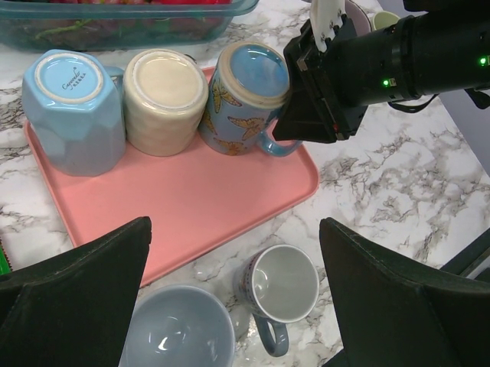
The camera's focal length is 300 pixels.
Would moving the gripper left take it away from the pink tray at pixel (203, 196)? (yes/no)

no

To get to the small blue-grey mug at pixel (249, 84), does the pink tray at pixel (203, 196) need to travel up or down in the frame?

up

